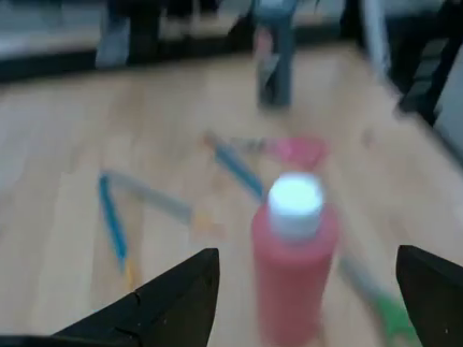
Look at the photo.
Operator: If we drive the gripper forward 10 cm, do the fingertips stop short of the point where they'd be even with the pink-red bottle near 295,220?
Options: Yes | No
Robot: No
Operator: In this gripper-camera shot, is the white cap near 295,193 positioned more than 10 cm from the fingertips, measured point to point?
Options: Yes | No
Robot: No
